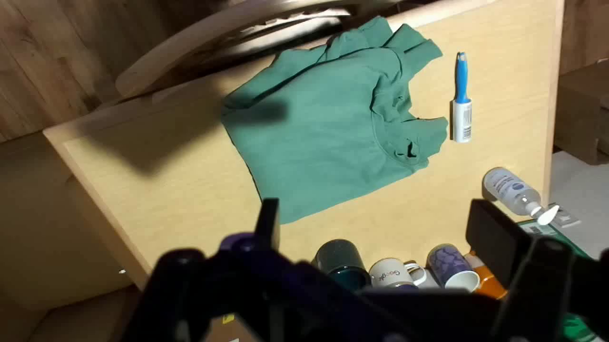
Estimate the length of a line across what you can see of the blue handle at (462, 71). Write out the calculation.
Real size ~ 8.7 cm
Edge pixels: (462, 52), (462, 103)
Apparent size = 103 - 52 = 51 px
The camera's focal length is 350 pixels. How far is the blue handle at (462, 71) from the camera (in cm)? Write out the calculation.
Distance = focal length * real size / apparent size = 350 * 8.7 / 51 = 59.7 cm
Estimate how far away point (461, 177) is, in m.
0.720
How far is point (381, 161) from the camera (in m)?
0.608
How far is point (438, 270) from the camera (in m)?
0.765
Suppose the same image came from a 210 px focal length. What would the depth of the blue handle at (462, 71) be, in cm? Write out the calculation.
Distance = focal length * real size / apparent size = 210 * 8.7 / 51 = 35.8 cm
